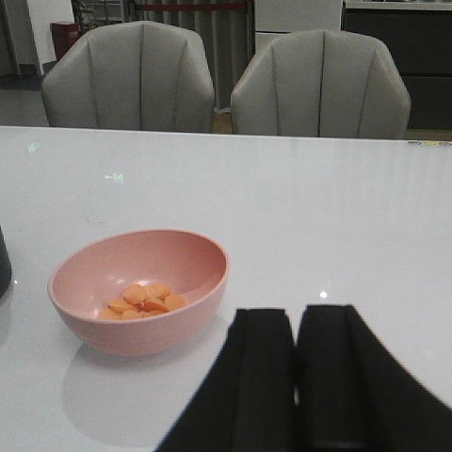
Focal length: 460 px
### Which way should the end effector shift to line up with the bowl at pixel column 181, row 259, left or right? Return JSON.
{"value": "left"}

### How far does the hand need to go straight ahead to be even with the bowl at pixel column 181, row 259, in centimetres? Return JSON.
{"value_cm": 28.5}

